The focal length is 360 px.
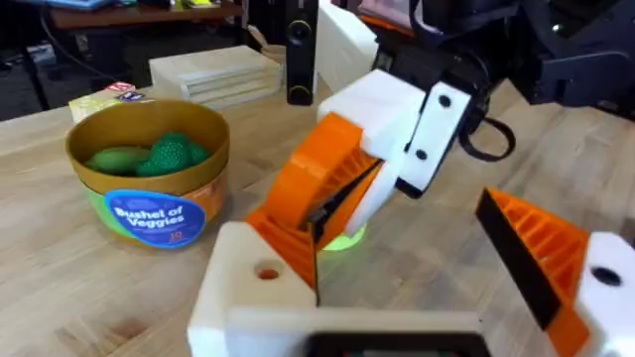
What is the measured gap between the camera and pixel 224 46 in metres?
3.024

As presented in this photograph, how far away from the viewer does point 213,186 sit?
331 mm

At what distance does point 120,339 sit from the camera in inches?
10.98

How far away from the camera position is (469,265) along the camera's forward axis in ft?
1.252

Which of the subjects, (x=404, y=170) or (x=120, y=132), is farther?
(x=120, y=132)

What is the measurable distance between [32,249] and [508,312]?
1.473ft

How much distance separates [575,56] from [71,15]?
4.871ft

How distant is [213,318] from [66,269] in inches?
11.92

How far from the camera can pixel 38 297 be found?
29.8cm

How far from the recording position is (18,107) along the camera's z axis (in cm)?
205.5

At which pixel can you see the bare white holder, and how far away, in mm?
[249, 298], 99 mm

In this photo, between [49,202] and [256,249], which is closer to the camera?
[256,249]

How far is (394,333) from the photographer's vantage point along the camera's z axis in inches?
3.24

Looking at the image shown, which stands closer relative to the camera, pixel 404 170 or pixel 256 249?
pixel 256 249

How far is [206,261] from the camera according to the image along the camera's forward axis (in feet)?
1.134

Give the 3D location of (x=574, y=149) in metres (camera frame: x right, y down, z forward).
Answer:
(0.449, -0.057, 0.623)

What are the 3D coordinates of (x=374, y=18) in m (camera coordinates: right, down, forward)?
(0.146, -0.400, 0.882)

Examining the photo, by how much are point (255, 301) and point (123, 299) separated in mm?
260
